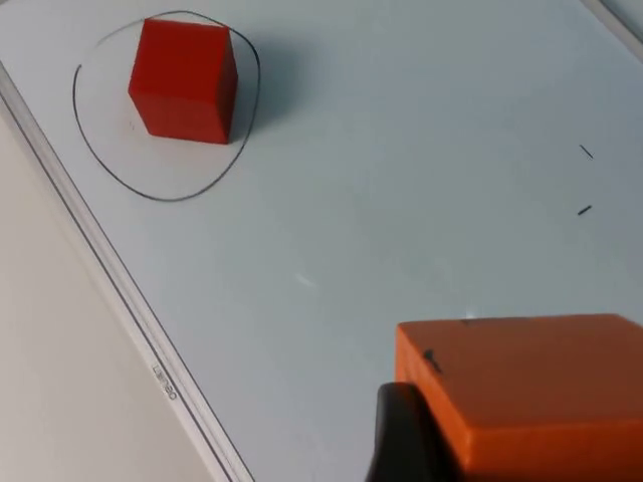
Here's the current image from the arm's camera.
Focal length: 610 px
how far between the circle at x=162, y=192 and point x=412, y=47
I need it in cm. 19.6 centimeters
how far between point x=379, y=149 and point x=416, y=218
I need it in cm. 5.3 centimeters
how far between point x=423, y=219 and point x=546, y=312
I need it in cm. 9.0 centimeters
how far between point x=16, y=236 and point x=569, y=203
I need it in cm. 34.1 centimeters
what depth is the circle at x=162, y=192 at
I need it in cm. 38.3 centimeters
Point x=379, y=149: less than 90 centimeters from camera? Yes
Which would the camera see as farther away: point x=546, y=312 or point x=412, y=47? Point x=412, y=47
